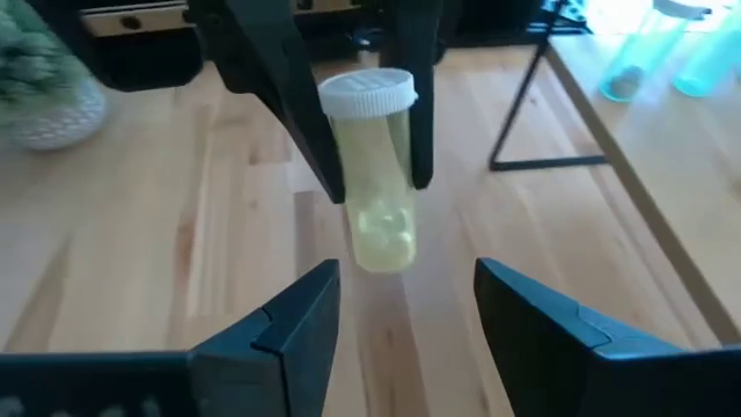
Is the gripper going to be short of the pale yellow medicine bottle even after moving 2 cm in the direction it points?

No

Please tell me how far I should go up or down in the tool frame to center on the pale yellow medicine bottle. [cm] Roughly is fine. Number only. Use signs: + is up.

5

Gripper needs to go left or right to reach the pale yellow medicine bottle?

left

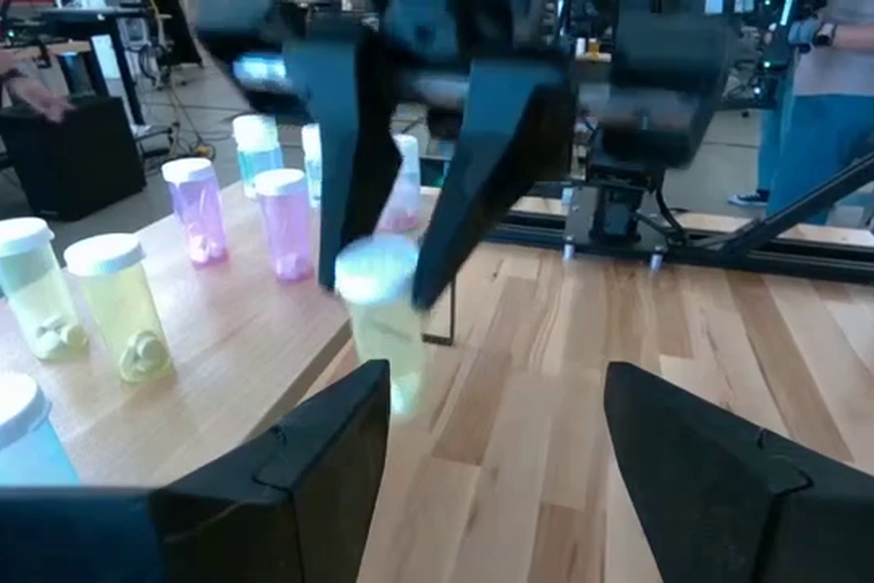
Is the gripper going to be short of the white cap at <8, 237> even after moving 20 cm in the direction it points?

No

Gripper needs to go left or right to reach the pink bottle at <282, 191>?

left

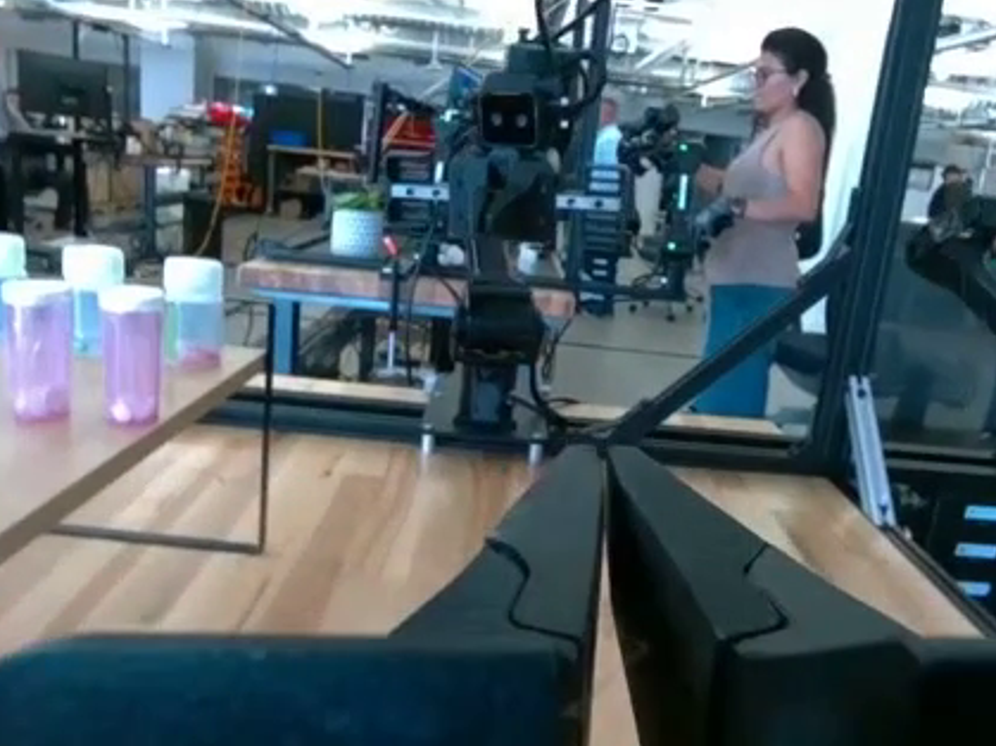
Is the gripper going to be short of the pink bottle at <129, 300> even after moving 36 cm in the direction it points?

No

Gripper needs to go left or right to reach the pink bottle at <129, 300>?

left

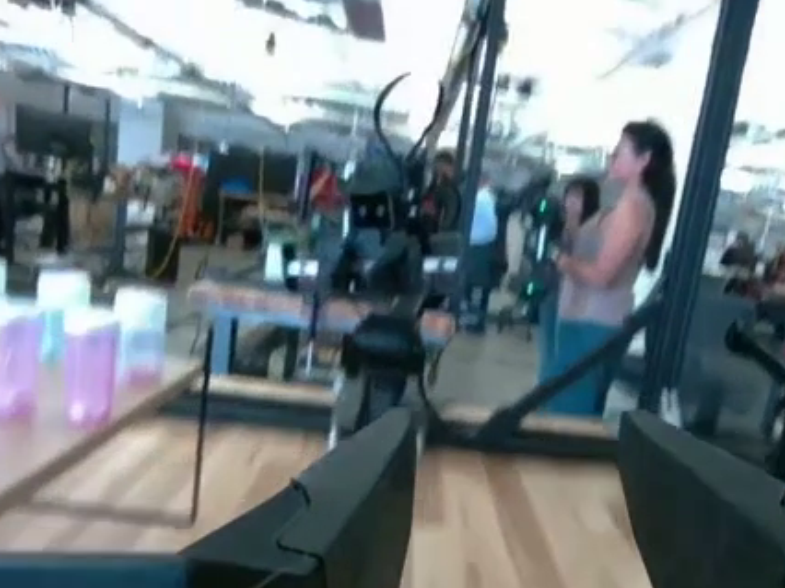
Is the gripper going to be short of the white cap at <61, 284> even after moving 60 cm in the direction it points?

No

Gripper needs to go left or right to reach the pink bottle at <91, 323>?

left

